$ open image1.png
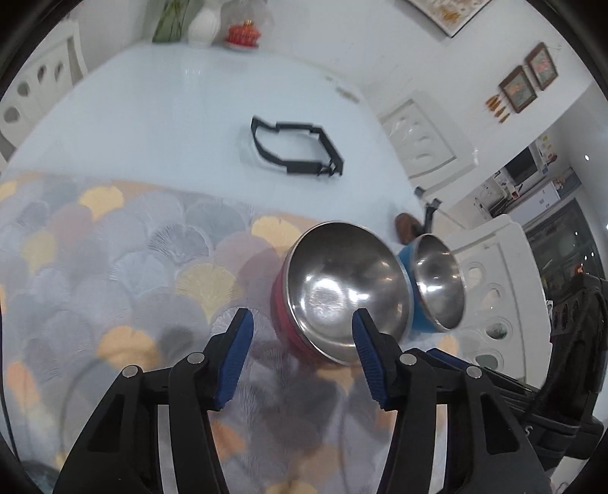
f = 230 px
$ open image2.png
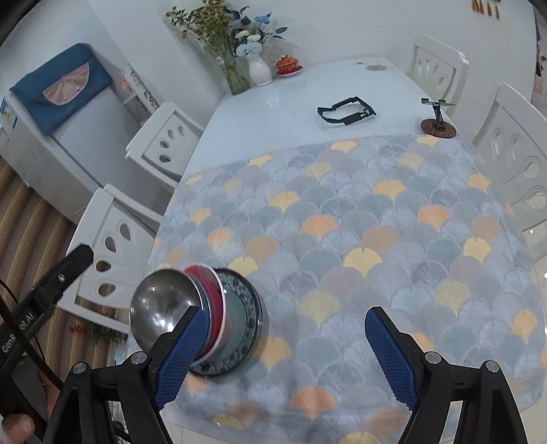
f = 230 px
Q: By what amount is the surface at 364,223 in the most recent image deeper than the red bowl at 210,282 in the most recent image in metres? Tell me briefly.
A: 0.075 meters, approximately.
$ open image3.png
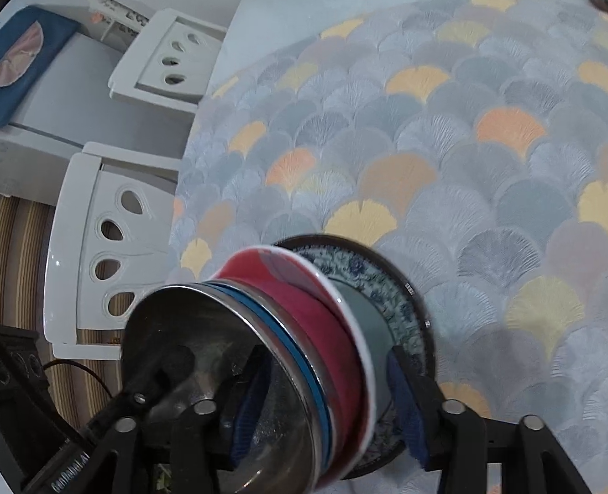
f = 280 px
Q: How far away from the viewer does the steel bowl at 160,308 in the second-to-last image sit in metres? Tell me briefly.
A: Maybe 0.260 meters.
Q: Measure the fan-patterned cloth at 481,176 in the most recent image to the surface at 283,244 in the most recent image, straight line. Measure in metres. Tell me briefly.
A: 0.154 meters
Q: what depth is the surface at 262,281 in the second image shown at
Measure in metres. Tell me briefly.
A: I'd estimate 0.353 meters.
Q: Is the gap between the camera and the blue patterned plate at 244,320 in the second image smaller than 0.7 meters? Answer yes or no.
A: Yes
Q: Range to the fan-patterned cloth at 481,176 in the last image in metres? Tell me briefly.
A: Roughly 0.163 meters.
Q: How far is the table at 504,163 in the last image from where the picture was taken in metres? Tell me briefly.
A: Roughly 0.155 meters from the viewpoint.
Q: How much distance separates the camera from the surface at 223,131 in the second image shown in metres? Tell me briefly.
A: 0.736 meters from the camera.
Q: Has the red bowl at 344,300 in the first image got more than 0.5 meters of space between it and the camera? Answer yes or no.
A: No
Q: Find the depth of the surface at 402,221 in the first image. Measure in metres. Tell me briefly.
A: The depth is 0.368 meters.
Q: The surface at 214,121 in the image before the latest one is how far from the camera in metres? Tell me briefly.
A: Depth: 0.822 meters.
